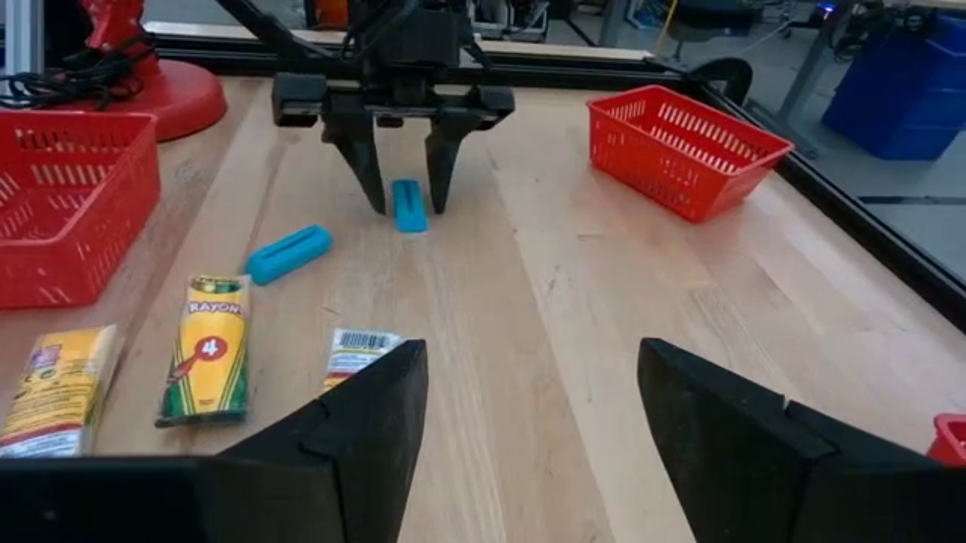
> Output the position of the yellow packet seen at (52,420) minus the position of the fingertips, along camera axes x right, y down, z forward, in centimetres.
(-19.7, 4.4, 10.0)
